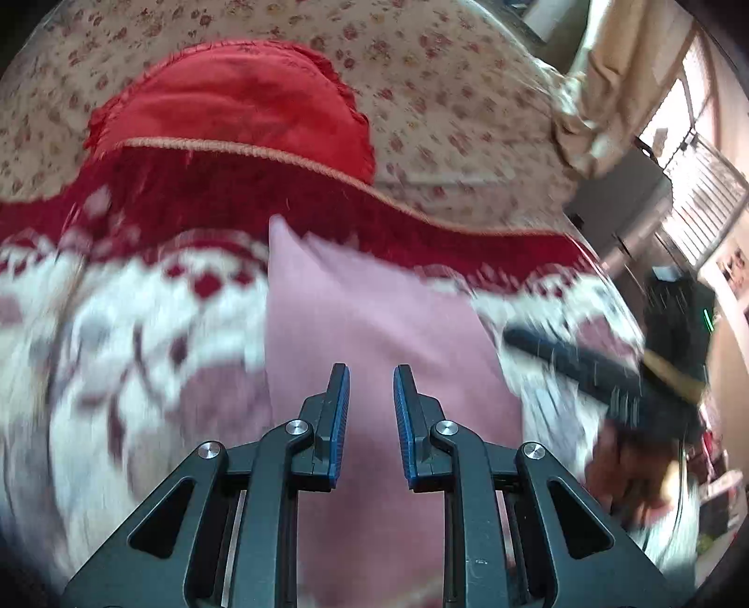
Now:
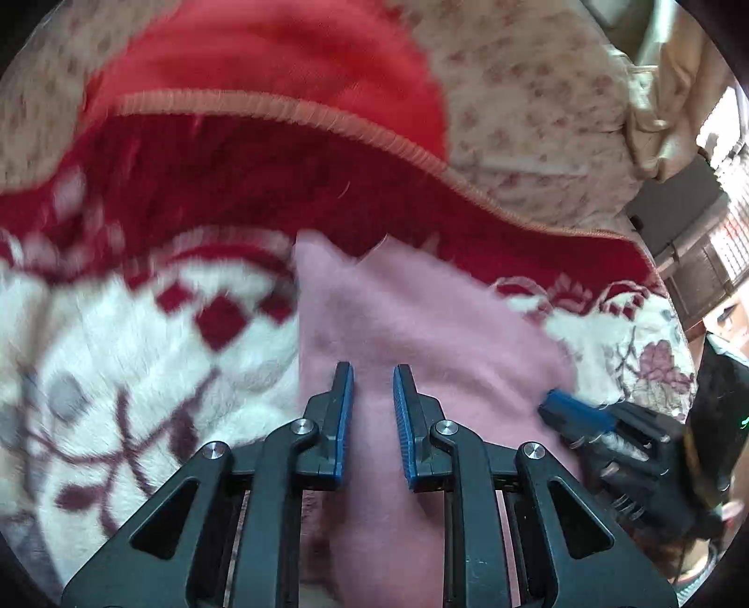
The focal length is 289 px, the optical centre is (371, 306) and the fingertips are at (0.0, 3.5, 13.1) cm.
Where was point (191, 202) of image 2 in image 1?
[186, 213]
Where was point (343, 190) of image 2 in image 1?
[288, 202]
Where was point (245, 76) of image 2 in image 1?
[220, 124]
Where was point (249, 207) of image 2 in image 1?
[225, 215]
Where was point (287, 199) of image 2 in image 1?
[250, 209]
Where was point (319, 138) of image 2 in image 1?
[272, 166]
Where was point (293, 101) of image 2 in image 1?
[252, 142]
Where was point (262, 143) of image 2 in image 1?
[234, 170]
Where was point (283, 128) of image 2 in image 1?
[248, 159]
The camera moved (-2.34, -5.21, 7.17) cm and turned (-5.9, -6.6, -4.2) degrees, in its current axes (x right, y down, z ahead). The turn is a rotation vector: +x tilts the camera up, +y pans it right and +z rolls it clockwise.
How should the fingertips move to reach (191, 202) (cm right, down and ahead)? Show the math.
Same point in image 1: (186, 213)
Lens distortion: too large to triangulate
Estimated depth ≈ 13.4 cm
Right of the camera ≈ -10.3 cm
Down from the camera ≈ -5.9 cm
From the fingertips = (right, down, depth) − fingertips = (-10.3, -5.9, 13.4) − (0.0, 3.5, 13.1) = (-10.3, -9.4, 0.3) cm
Between the fingers? no
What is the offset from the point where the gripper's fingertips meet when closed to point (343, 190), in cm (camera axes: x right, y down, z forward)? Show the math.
Same point in image 1: (288, 202)
Lens distortion: too large to triangulate
Estimated depth ≈ 17.3 cm
Right of the camera ≈ -1.7 cm
Down from the camera ≈ -7.4 cm
From the fingertips = (right, down, depth) − fingertips = (-1.7, -7.4, 17.3) − (0.0, 3.5, 13.1) = (-1.7, -10.9, 4.2) cm
Between the fingers? no
